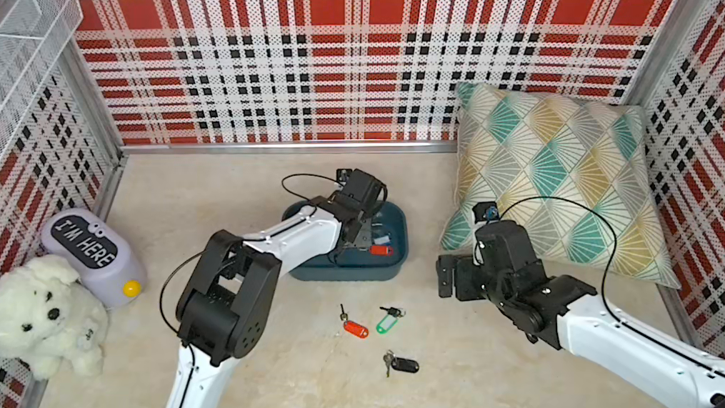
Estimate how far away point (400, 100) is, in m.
1.21
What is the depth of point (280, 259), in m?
0.63
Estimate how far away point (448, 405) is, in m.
0.86
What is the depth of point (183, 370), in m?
0.62
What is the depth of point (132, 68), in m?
1.12
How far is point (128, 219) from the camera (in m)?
1.13
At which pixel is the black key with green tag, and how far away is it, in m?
(387, 322), 0.957 m
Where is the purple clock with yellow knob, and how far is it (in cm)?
(100, 258), 92.2 cm
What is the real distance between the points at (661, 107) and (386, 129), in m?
0.59
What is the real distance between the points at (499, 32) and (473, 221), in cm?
47.5
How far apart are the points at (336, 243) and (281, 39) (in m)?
0.50
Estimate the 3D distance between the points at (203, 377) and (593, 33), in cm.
96.7
